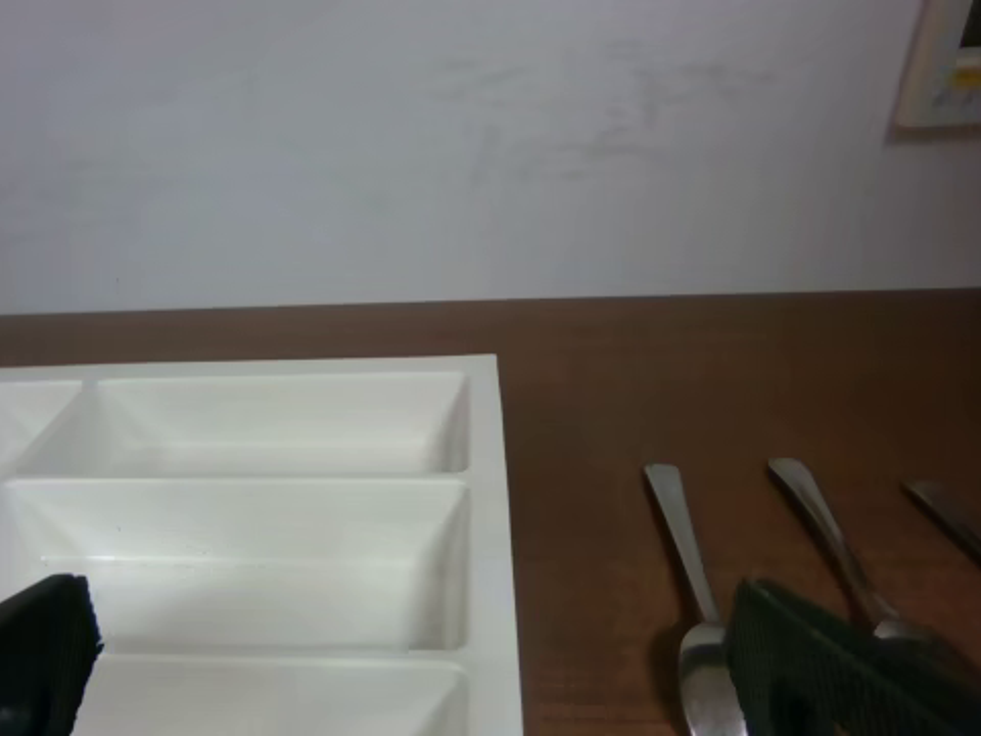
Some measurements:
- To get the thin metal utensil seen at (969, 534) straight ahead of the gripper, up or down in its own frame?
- Go down.
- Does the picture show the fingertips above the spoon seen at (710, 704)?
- Yes.
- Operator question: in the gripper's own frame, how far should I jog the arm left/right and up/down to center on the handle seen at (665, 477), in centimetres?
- Move 14.8 centimetres to the right and 14.4 centimetres down.
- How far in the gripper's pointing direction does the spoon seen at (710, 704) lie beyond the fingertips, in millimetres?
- 108 millimetres along the approach axis.
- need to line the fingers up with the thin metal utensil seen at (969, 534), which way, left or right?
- Right for the thin metal utensil seen at (969, 534).
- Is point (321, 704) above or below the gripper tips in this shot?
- In the shot, point (321, 704) is below the gripper tips.
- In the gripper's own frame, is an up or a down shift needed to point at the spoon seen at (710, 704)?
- In the gripper frame, pointing straight at the spoon seen at (710, 704) requires the gripper to move down.
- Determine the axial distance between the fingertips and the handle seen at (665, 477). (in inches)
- 9.7 inches in the pointing direction.
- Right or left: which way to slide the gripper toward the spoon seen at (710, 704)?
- From what I can see, right.
